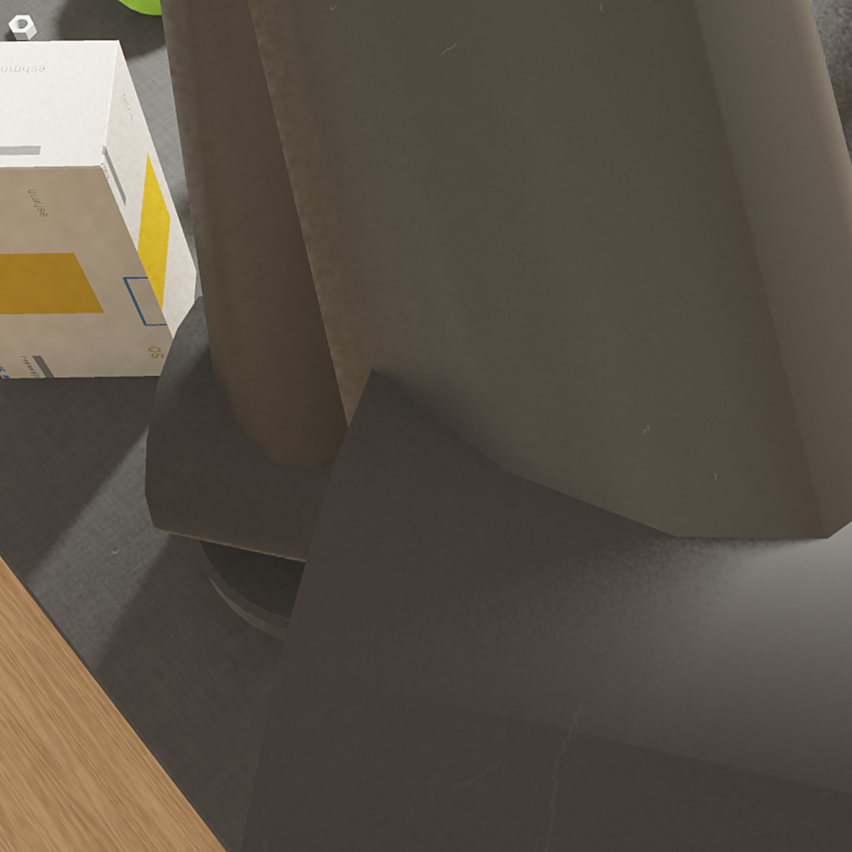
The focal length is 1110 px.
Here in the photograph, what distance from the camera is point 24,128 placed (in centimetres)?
42.7

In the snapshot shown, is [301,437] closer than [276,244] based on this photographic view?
No

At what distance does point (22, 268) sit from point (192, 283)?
123 millimetres

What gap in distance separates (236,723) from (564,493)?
1.335 feet

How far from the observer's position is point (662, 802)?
4.61 inches

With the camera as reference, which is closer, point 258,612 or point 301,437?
point 301,437

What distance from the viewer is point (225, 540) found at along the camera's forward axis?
17.50 inches

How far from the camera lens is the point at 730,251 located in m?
0.13

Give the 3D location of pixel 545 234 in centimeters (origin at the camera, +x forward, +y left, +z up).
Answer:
(13.1, -1.4, 2.3)

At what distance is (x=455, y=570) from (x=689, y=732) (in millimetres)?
31

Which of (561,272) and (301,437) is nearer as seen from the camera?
(561,272)

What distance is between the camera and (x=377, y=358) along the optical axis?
0.15 meters

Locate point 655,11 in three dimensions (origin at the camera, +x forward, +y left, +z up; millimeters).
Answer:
(131, -27, 49)

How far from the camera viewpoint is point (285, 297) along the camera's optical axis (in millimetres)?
344

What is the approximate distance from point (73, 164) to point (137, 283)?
83mm

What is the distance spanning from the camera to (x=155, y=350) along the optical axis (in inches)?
21.73

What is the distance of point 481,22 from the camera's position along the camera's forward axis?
0.13 meters
